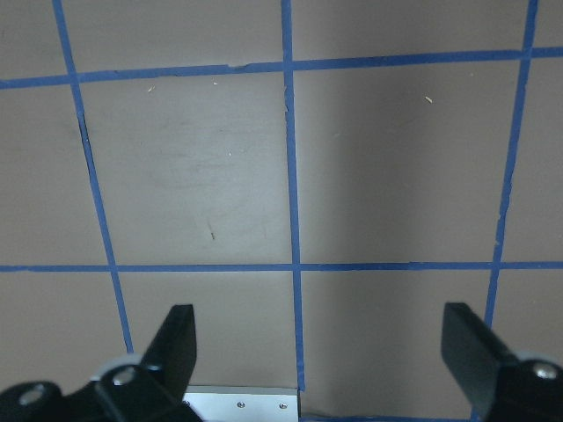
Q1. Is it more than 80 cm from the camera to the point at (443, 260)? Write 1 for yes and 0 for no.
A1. 0

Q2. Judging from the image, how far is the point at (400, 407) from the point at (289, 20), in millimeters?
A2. 523

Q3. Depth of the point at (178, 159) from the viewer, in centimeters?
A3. 48.0

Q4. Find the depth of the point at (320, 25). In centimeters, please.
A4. 41.8

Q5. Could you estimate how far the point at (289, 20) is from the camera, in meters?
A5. 0.419

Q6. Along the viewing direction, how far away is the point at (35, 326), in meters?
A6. 0.582

